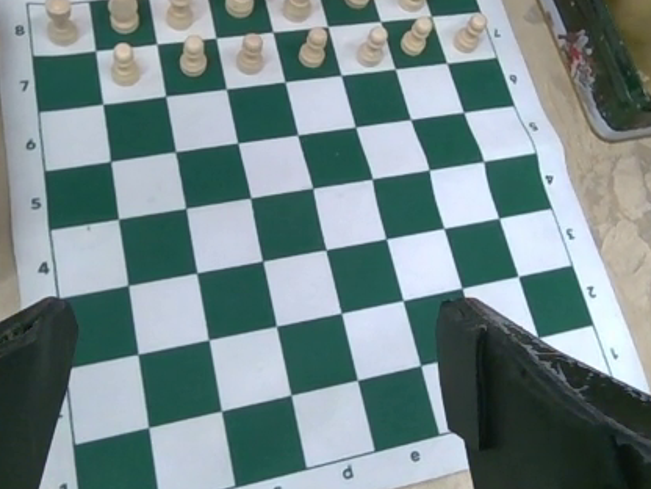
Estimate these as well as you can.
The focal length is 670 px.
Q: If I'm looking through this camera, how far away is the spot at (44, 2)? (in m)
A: 0.394m.
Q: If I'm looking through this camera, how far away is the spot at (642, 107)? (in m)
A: 0.405m.
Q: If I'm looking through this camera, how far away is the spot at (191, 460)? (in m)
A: 0.338m.
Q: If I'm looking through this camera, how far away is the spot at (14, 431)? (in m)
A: 0.115m.
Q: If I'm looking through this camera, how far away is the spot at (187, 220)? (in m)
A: 0.373m.
